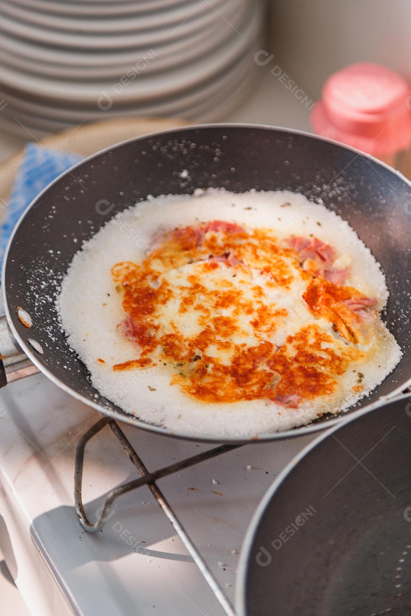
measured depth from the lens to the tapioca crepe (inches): 18.6
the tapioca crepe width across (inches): 7.1
